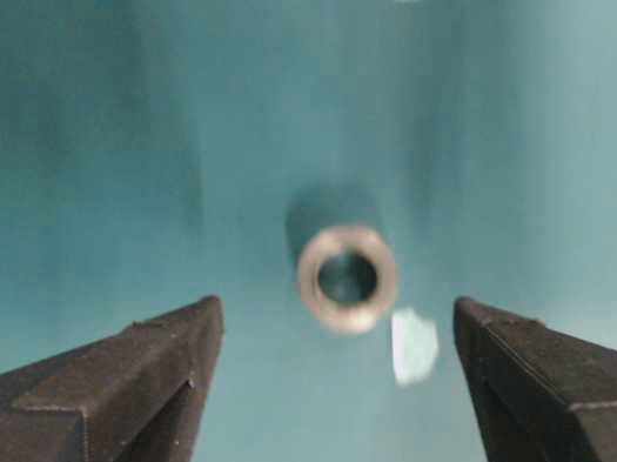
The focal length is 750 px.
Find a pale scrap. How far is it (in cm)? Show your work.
Location: (411, 346)
Endpoints: (413, 310), (416, 382)
Size in pixels = √((416 - 413)² + (382 - 310)²) = 72 px
Actual size ≈ 1.9 cm
Depth = focal length × actual size / size in pixels = 750 × 1.9 / 72 = 19.8 cm
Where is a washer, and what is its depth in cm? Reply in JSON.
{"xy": [347, 278], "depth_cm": 18.5}
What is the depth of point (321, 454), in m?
0.199
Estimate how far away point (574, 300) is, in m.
0.196
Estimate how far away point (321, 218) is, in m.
0.190
